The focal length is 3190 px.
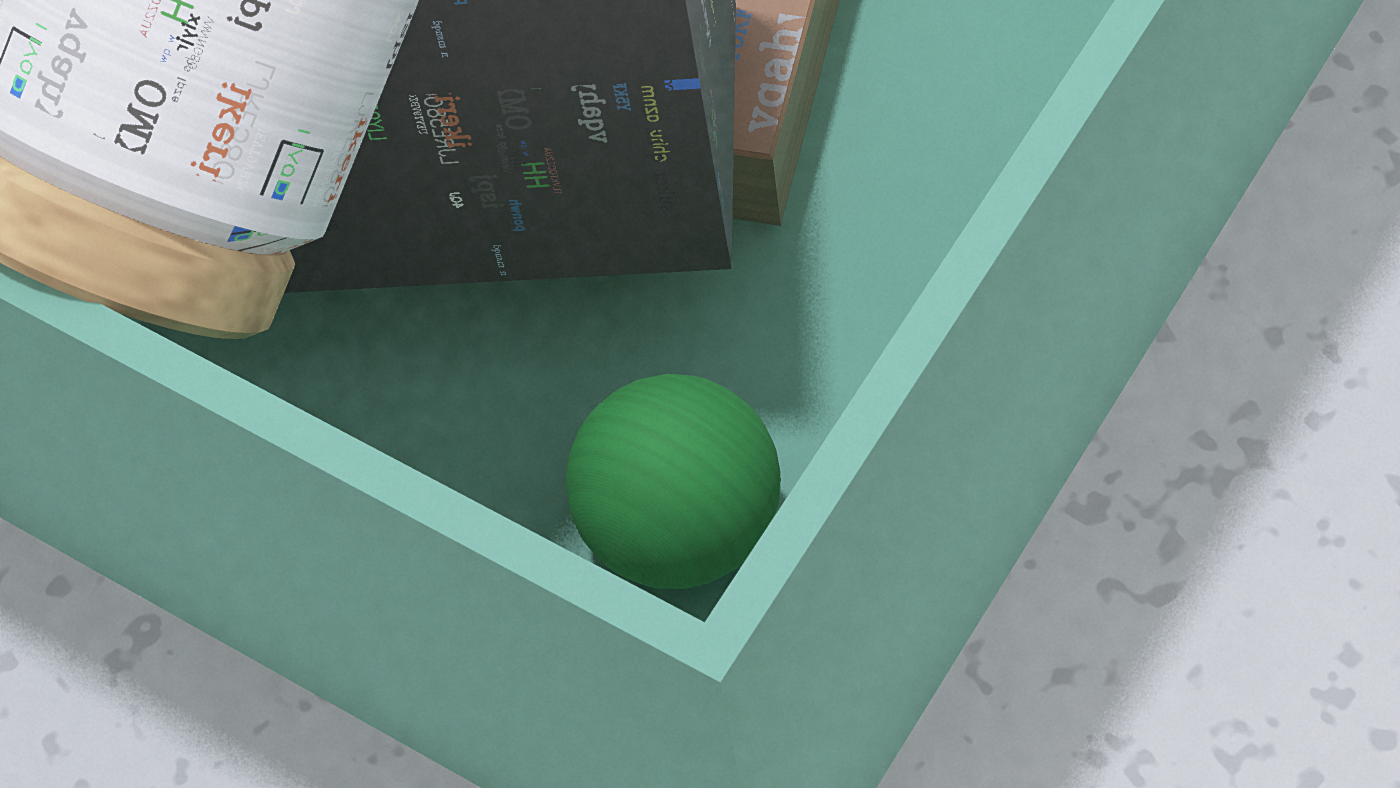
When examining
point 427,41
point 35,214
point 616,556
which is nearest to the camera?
point 35,214

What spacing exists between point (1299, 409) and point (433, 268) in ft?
0.55

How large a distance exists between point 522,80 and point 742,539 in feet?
0.31

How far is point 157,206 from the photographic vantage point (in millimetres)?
501

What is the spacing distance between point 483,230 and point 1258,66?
0.15 meters

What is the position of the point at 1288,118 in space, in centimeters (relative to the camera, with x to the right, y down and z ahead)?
(11.9, -5.6, 64.3)

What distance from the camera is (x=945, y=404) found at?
0.51 meters

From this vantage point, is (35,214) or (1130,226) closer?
(35,214)

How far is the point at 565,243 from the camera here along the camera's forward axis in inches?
23.27

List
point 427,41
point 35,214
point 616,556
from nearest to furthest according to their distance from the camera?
point 35,214
point 427,41
point 616,556

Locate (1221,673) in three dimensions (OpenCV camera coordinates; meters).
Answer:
(0.096, 0.052, 0.589)

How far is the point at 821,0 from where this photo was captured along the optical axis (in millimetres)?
643

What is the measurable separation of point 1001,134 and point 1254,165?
5.1 centimetres

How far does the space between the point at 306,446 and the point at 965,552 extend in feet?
0.43

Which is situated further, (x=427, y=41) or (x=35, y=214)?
(x=427, y=41)

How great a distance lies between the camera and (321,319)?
63.9 cm

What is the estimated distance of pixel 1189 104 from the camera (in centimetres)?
56.3

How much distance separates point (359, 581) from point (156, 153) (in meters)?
0.08

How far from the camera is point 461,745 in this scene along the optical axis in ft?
1.88

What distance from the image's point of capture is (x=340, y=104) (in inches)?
20.19

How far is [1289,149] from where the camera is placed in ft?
2.11

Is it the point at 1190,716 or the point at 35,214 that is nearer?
the point at 35,214

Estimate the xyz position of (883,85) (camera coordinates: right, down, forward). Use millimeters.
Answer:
(38, -63, 654)
